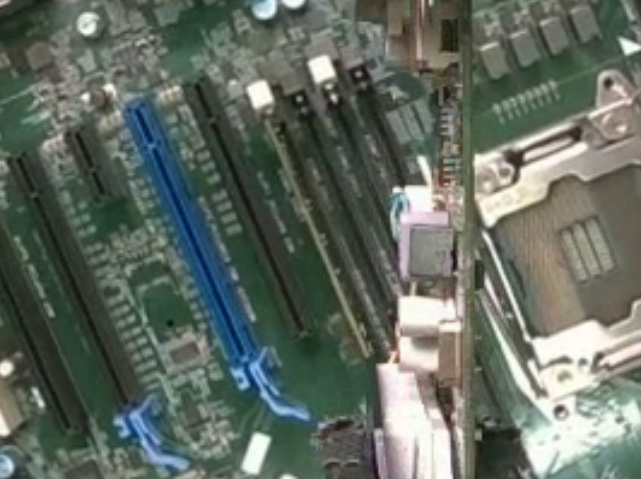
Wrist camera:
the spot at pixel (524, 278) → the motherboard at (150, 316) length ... 123 millimeters
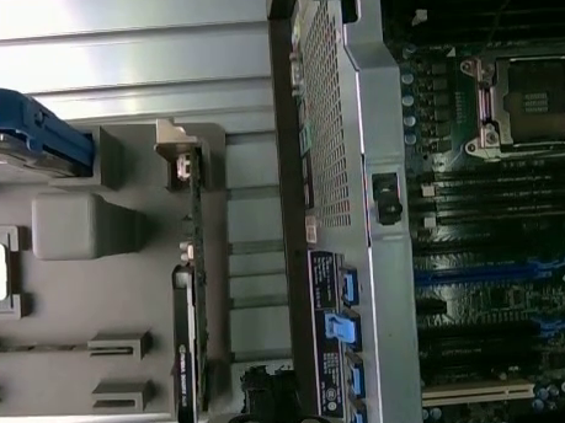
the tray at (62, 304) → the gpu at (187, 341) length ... 122 millimeters
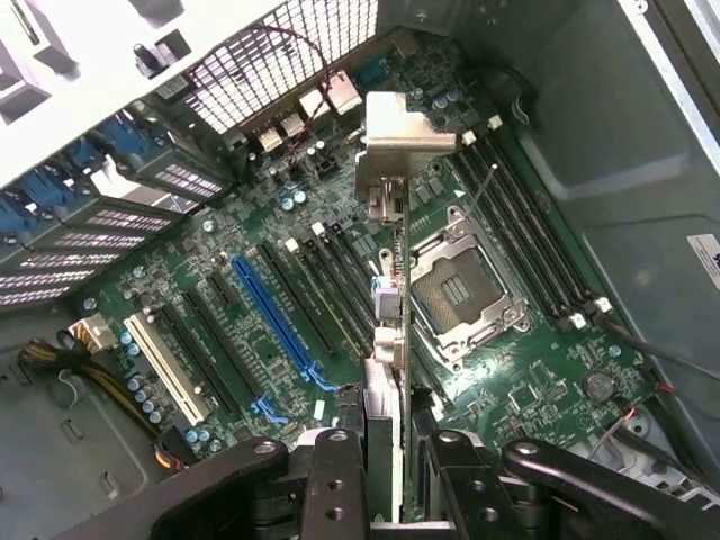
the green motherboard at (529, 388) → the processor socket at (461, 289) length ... 87 millimeters
